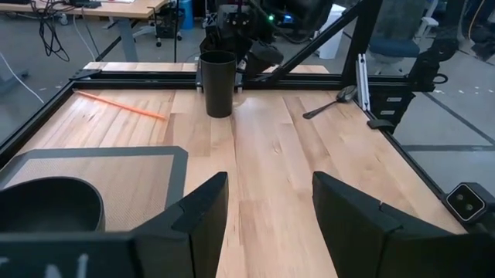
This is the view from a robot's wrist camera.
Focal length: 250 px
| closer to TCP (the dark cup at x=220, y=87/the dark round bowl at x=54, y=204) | dark round bowl |
